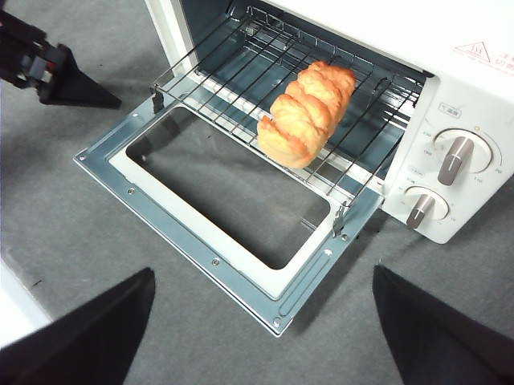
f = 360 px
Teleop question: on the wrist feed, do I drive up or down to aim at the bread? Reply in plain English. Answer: The gripper, to aim squarely at the bread, must move in the image up.
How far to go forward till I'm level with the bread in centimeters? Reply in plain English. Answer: Projected onto the approach axis, the distance from the fingertips to the bread comes to 21.2 cm.
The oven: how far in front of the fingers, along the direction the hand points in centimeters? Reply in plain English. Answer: The axial distance from the jaws to the oven is 15.5 cm.
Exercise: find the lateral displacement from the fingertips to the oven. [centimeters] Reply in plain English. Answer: Lining my fingers up with the oven takes a sideways move of 11.2 cm to the right.
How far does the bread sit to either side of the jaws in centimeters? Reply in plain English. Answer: The sideways correction needed to align the end effector with the bread is 3.8 cm to the right.
